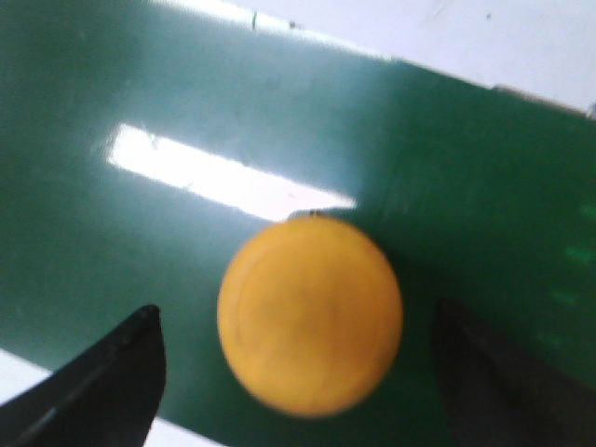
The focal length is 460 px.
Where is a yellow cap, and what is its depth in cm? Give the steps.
Pixel: (310, 313)
Endpoints: (276, 223), (344, 410)
Size in pixels = √((344 - 276)² + (410 - 223)²) = 199 px
Real size ≈ 5.0 cm
Depth = focal length × real size / size in pixels = 460 × 5.0 / 199 = 11.6 cm
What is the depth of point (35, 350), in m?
0.173
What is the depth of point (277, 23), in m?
0.170
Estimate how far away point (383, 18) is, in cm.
17.2
